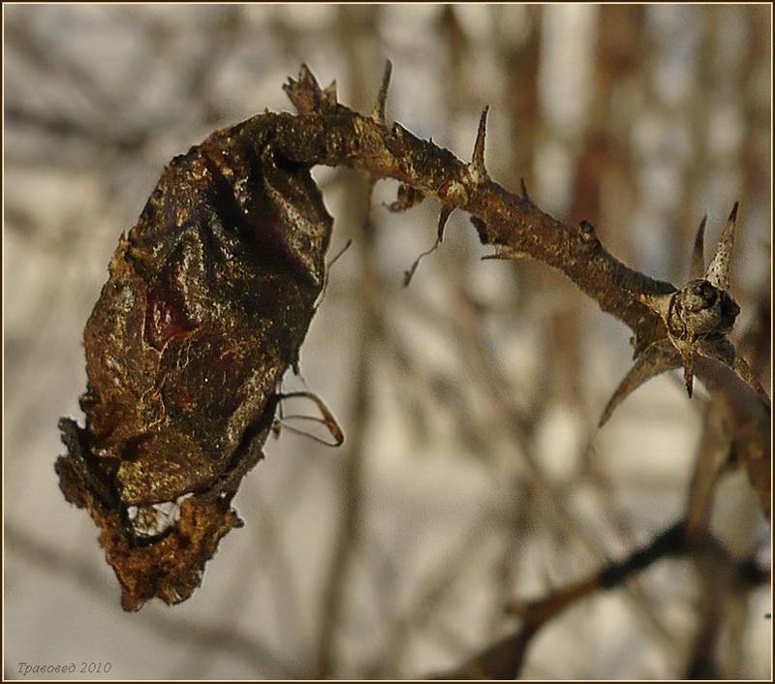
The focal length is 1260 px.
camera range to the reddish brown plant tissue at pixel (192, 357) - 6.4 centimetres
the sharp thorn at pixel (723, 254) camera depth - 6.1 centimetres
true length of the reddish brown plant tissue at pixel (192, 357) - 2.7 centimetres
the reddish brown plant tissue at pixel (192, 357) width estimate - 1.0 centimetres
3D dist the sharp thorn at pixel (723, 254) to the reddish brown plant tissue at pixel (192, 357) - 2.7 centimetres
